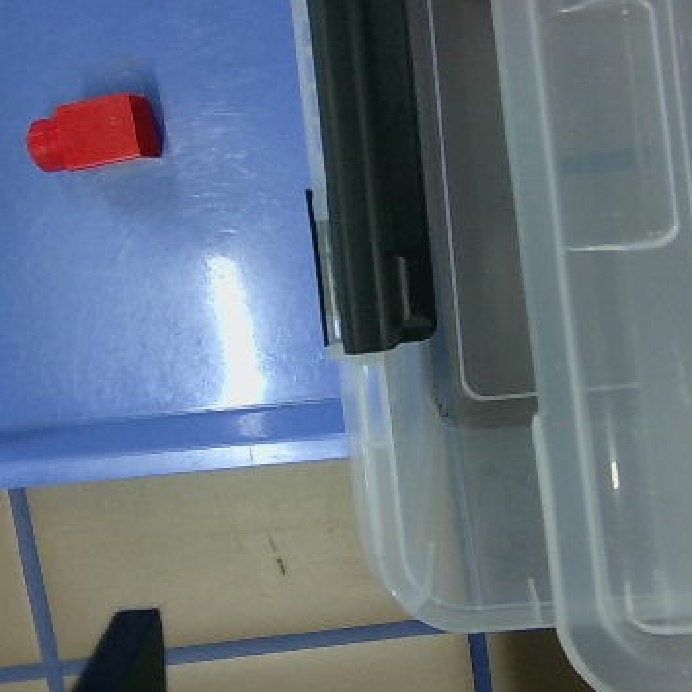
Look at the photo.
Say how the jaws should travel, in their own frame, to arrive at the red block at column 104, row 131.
14.3 centimetres left, then 10.5 centimetres up, then 28.6 centimetres forward
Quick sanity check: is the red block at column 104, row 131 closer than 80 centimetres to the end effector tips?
yes
